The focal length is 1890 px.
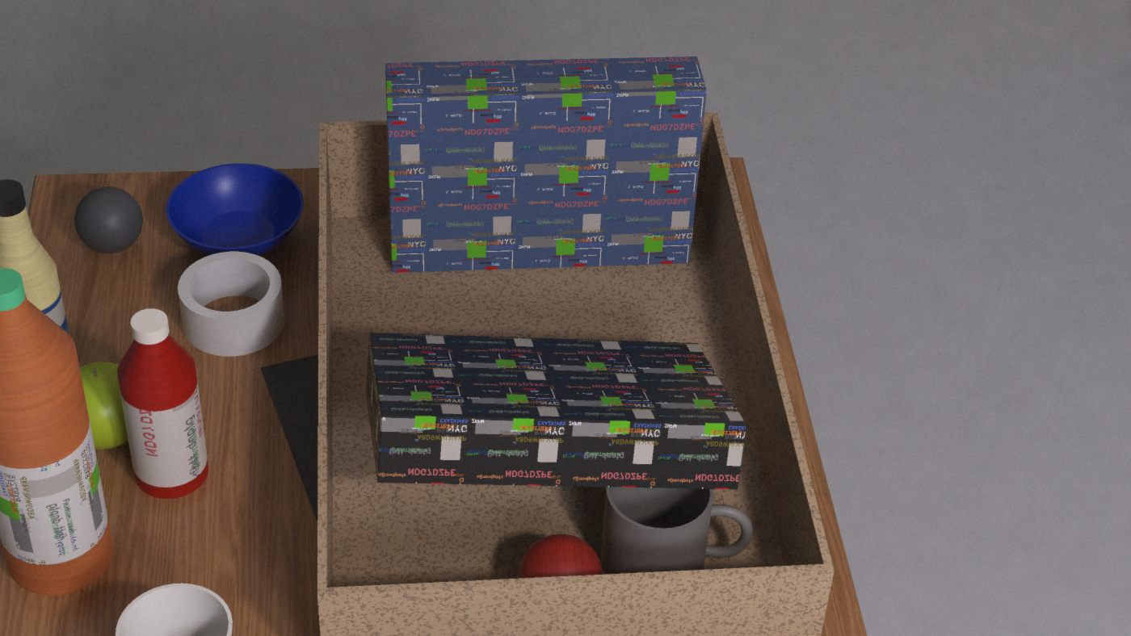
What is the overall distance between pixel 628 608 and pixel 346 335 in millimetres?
476

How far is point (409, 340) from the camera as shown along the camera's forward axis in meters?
1.632

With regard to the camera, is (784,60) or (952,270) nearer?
(952,270)

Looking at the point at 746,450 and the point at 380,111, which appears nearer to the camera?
the point at 746,450

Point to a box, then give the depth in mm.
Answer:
(549, 412), 1505 mm

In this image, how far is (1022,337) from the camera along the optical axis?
2911mm

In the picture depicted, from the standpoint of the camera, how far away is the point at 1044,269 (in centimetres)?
303.2

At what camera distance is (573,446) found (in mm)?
1504

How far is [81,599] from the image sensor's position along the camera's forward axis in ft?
5.170

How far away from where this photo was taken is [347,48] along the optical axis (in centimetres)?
341.4

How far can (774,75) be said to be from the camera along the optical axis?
340.2 cm

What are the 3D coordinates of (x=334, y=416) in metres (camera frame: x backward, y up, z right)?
(-1.740, -0.090, -0.212)

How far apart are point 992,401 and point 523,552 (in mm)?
1356

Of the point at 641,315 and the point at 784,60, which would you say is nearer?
the point at 641,315

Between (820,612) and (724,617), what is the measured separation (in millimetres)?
78

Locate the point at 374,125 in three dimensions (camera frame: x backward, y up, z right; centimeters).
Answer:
(-187.6, 19.1, -19.0)

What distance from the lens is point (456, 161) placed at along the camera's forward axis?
1806mm

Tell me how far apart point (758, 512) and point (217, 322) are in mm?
532
